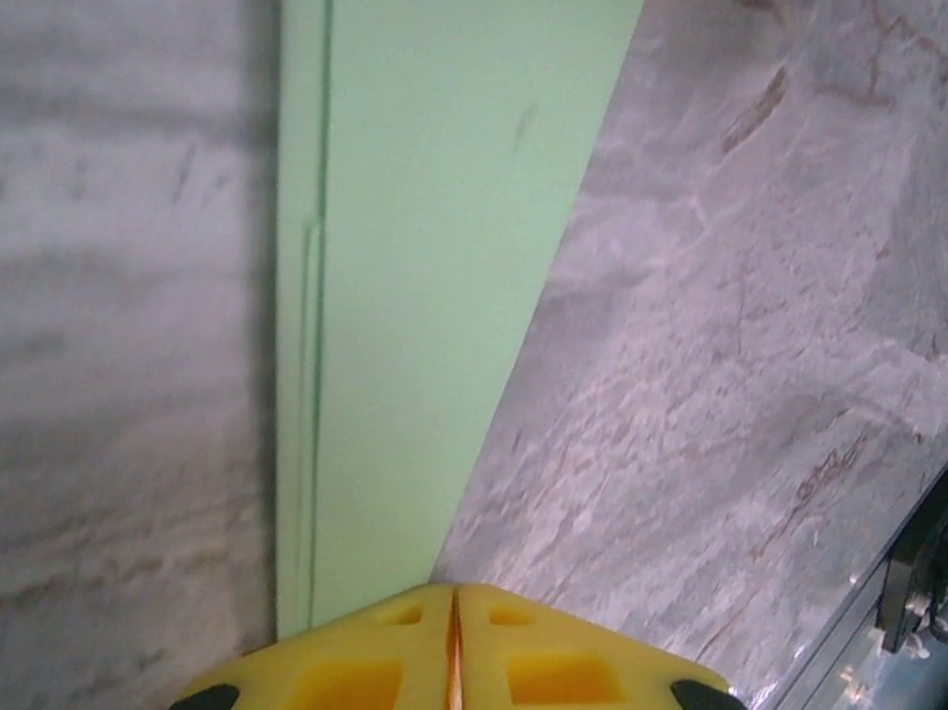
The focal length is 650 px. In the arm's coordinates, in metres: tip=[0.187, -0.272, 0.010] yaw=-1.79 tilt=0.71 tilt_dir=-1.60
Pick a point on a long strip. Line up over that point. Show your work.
Long strip: pixel (433, 229)
Going straight down, the gripper lands at: (444, 614)
Gap right in the image: about -0.002 m
Gap up in the image: about 0.056 m
Image right, in the arm's axes = (cos(yaw), sin(yaw)) = (cos(-1.79), sin(-1.79)) = (-0.217, -0.976)
Image up, in the arm's axes = (-sin(yaw), cos(yaw)) = (0.976, -0.217)
Move = gap right * image right + gap up * image up = -0.002 * (-0.217, -0.976) + 0.056 * (0.976, -0.217) = (0.055, -0.010) m
Target = tip + move = (0.187, -0.272) + (0.055, -0.010) = (0.242, -0.282) m
Length of the move = sqrt(0.055^2 + (-0.010)^2) = 0.056 m
Lined up before moving (within 0.02 m)? 0.056 >= 0.02, so no
